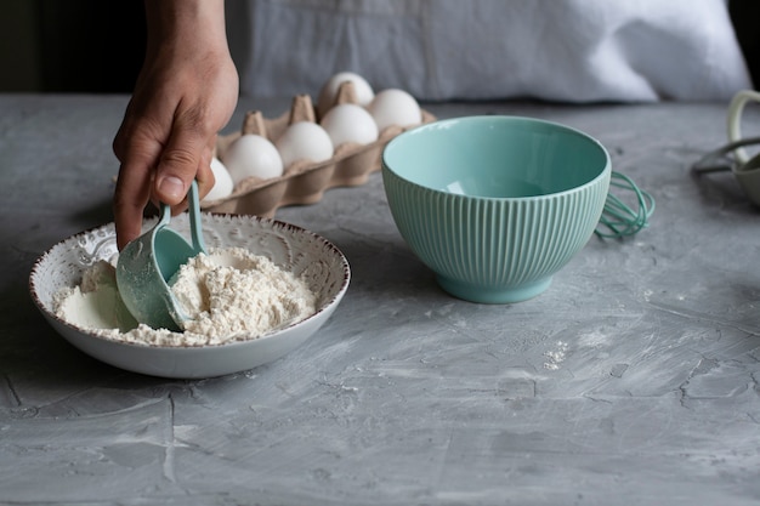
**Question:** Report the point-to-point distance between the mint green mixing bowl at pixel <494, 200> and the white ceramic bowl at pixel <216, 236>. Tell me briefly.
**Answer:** About 202 mm.

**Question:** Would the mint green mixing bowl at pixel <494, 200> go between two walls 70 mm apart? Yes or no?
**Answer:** no

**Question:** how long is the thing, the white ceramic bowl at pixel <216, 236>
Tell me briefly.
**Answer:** It's about 198 mm long.

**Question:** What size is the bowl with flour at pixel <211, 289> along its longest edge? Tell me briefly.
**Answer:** Probably 191 mm.

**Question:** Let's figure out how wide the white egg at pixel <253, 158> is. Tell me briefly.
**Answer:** I'd estimate 46 mm.

